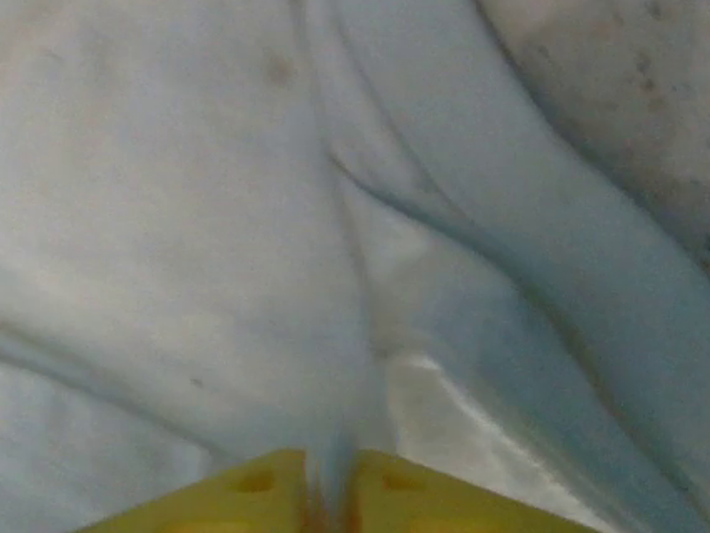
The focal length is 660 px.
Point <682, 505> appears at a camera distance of 117 mm.
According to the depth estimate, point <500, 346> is 117 mm from the camera.
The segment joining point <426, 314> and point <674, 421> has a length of 46 mm.
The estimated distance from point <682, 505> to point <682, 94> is 70 mm.
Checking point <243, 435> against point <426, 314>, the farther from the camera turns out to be point <243, 435>.
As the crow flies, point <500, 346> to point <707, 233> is 38 mm.
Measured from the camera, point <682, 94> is 103 mm away.
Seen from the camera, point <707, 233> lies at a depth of 108 mm.
